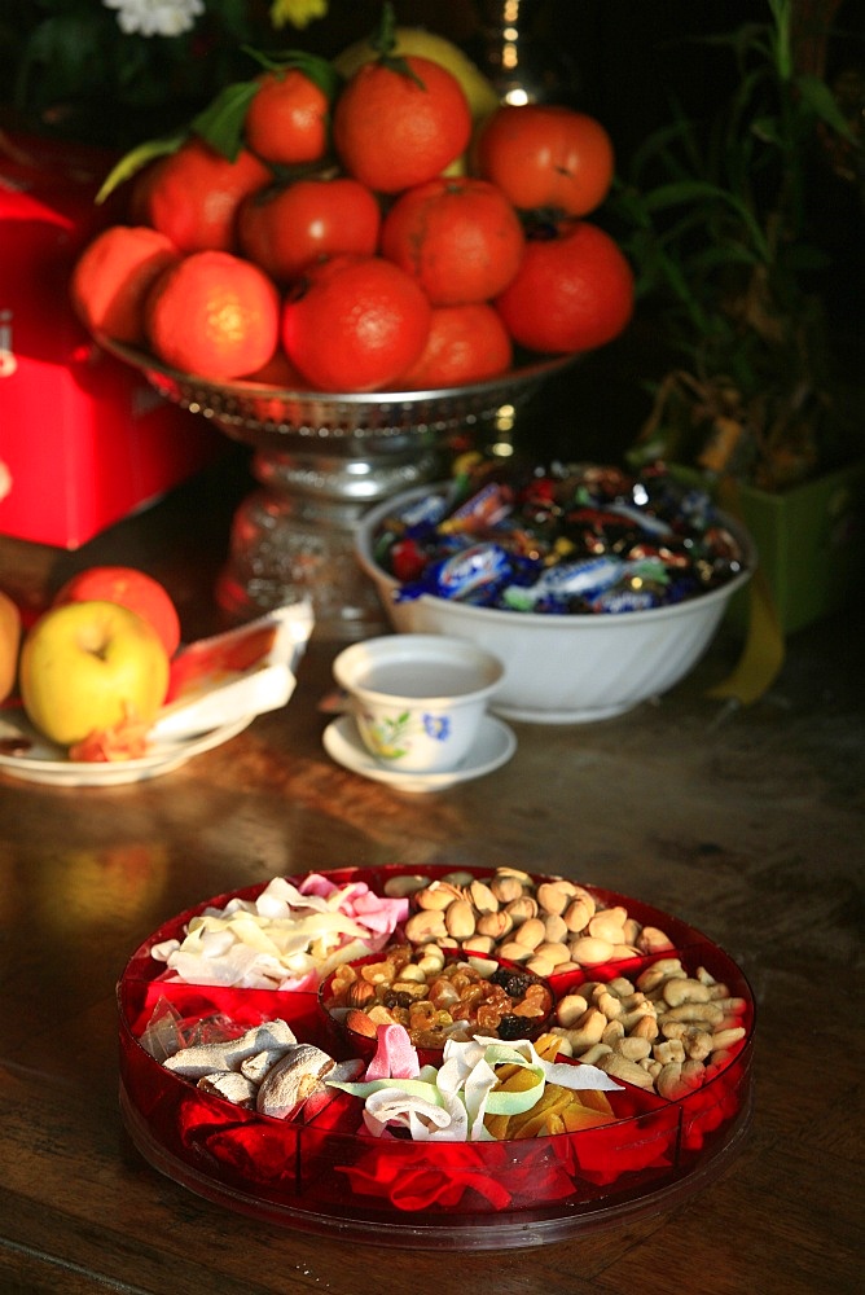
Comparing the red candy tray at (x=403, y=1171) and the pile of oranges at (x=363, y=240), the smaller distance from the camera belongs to the red candy tray.
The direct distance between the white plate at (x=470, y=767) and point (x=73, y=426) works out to 37 cm.
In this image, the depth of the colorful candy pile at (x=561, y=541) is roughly 142 cm.
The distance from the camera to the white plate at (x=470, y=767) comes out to 135 cm.
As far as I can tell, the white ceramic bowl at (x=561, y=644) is 137 cm from the camera.
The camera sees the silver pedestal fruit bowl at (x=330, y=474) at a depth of 151 cm.
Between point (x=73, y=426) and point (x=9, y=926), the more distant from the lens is point (x=73, y=426).
